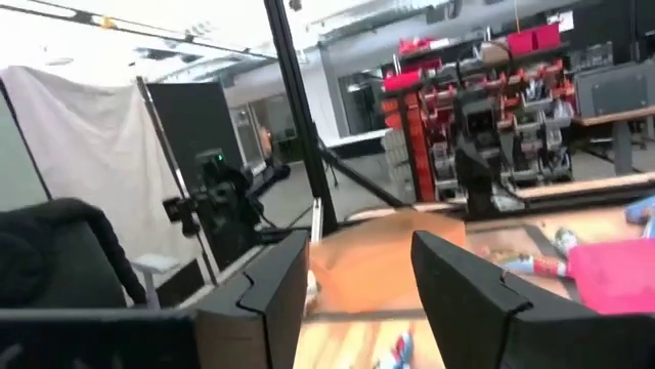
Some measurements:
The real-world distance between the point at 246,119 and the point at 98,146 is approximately 3.07 meters.
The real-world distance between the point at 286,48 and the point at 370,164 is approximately 4.42 meters.
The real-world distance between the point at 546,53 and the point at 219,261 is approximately 2.78 meters.
